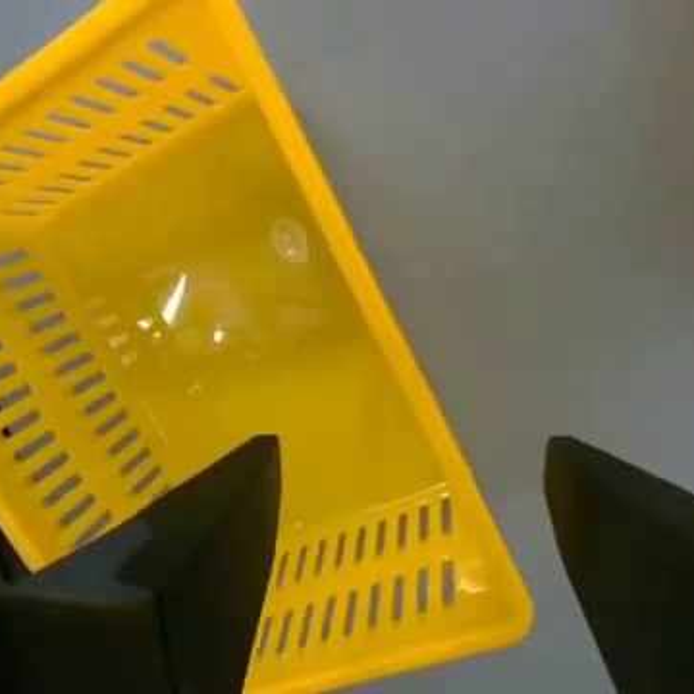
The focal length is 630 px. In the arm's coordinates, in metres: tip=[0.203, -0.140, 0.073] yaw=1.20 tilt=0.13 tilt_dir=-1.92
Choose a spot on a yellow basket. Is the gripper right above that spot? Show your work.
Yellow basket: at (160, 328)
Going straight down, the gripper lands at: (430, 297)
Error right in the picture ≈ -0.102 m
Error up in the picture ≈ -0.017 m
Picture right, in the arm's axes = (cos(yaw), sin(yaw)) = (cos(1.20), sin(1.20)) = (0.362, 0.932)
Picture up, in the arm's axes = (-sin(yaw), cos(yaw)) = (-0.932, 0.362)
Move = error right · picture right + error up · picture up = -0.102 · (0.362, 0.932) + (-0.017) · (-0.932, 0.362) = (-0.021, -0.101) m
New position = tip + move = (0.203, -0.140) + (-0.021, -0.101) = (0.182, -0.241) m
Distance to move = √((-0.021)² + (-0.101)²) = 0.103 m
Lined up (within 0.02 m)? 0.103 ≥ 0.02, so no
